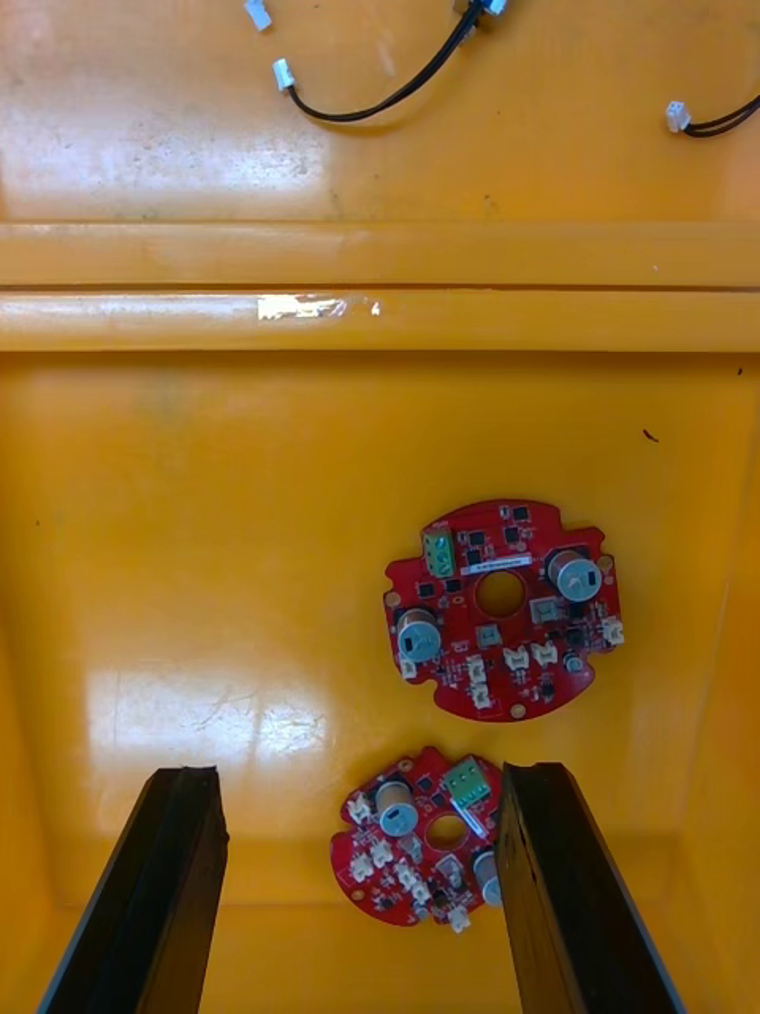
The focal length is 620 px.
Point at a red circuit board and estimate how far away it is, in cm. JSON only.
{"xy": [554, 642], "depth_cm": 24.6}
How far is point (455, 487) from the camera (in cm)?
24.0
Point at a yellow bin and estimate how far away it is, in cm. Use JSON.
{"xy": [222, 371], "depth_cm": 22.7}
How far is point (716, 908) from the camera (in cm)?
26.8
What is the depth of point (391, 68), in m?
0.199
